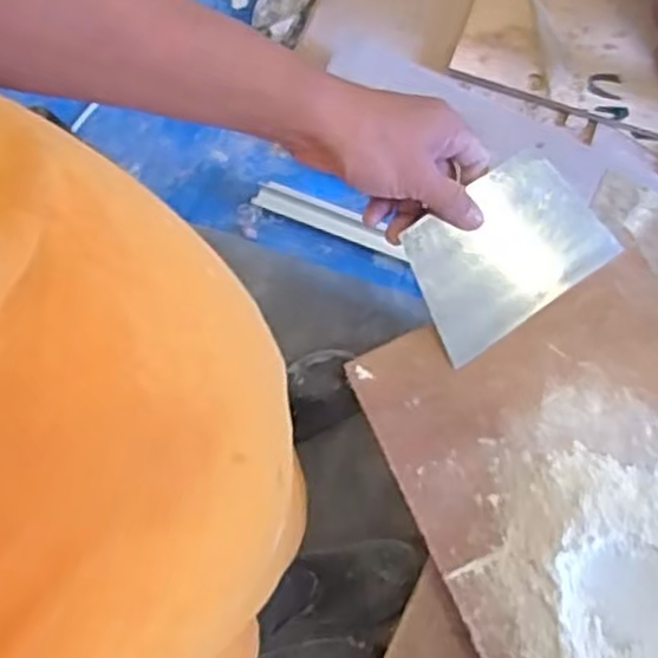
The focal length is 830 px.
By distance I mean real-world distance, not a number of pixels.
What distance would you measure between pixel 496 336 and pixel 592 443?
101 mm

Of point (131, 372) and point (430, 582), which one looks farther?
point (430, 582)

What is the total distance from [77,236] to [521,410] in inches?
14.66

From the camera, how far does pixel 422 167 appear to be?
0.533 m

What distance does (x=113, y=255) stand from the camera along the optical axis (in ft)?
0.975

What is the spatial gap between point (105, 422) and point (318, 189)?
1377 millimetres

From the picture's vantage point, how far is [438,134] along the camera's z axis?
1.734 feet

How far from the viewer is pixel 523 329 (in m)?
0.590

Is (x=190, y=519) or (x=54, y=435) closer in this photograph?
(x=54, y=435)

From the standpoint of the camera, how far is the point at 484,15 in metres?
1.575

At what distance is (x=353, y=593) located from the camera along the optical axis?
4.537 feet

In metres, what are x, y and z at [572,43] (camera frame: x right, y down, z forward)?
(0.457, -0.537, 1.500)

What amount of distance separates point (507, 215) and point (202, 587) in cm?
37.4

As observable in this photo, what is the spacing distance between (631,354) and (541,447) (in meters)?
0.093

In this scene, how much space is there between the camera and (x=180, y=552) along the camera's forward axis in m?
0.293

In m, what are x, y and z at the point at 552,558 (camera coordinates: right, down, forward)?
(0.146, 0.150, 0.528)

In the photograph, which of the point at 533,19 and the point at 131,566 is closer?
the point at 131,566

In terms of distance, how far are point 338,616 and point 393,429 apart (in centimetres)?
90.5

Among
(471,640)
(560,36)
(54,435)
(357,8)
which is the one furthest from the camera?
(357,8)

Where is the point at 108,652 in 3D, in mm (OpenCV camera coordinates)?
(-69, 104, 279)

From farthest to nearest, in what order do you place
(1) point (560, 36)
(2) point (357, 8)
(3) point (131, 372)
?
(2) point (357, 8), (1) point (560, 36), (3) point (131, 372)

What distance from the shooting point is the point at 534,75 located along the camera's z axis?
1.509 m

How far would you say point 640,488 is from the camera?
21.55 inches
